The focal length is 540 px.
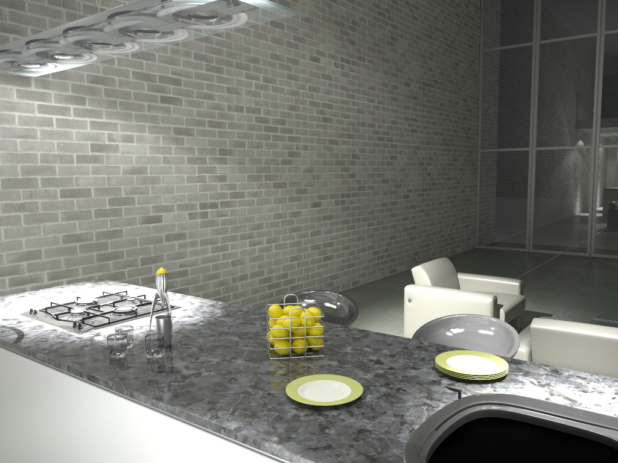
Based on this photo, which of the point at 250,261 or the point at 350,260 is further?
the point at 350,260

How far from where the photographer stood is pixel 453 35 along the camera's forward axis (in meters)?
9.67

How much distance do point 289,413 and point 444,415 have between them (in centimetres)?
40

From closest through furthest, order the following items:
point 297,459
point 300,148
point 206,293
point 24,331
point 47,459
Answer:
point 297,459
point 47,459
point 24,331
point 206,293
point 300,148

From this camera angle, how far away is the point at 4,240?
12.2 ft

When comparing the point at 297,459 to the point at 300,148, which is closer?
the point at 297,459

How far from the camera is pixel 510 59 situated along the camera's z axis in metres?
10.4

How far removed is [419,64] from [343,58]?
2.25 metres

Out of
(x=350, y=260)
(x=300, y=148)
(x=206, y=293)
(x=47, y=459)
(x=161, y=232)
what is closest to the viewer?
(x=47, y=459)

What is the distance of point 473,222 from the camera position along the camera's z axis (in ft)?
36.2

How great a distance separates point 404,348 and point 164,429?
855 millimetres

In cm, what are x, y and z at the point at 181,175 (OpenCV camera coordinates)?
(-117, -52, 492)

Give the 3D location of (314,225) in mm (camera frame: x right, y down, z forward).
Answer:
(63, -71, 6604)

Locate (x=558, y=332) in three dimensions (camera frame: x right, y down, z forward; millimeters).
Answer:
(1449, 587, 3108)

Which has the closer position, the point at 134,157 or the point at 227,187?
the point at 134,157

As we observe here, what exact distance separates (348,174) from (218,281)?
2.63m

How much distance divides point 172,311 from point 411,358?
1161 millimetres

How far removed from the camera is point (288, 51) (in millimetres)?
6023

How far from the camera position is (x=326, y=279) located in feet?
22.6

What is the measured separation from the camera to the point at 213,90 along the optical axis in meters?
5.17

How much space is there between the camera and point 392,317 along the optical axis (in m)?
5.91

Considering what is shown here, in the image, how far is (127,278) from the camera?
178 inches

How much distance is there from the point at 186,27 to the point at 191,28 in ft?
0.06
